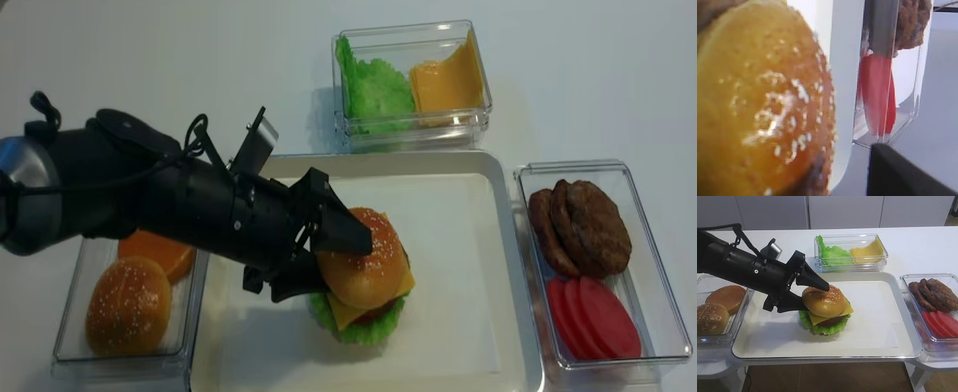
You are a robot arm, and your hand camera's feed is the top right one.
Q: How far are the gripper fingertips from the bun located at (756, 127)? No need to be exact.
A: 4 cm
